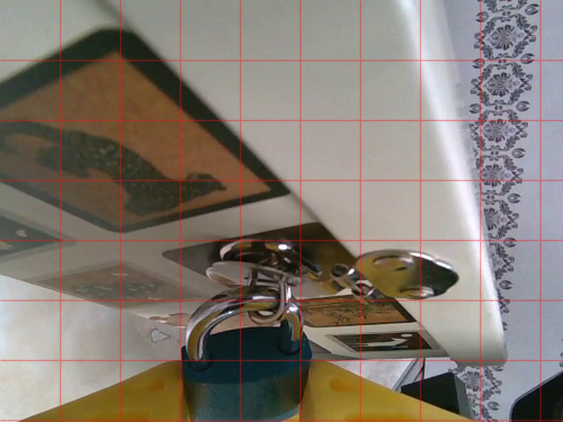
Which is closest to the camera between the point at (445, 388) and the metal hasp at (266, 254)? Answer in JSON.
{"value": "metal hasp at (266, 254)"}
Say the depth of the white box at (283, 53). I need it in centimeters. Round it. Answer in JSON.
{"value_cm": 4}
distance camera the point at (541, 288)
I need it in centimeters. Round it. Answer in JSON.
{"value_cm": 60}
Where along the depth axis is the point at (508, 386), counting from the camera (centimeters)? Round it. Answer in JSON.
{"value_cm": 63}
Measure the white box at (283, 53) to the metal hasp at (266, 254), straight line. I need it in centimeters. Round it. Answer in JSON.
{"value_cm": 4}
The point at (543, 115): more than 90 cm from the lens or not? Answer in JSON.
{"value": false}
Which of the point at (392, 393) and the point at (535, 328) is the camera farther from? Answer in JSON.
{"value": "point at (535, 328)"}
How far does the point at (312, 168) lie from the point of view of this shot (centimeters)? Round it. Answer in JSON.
{"value_cm": 6}
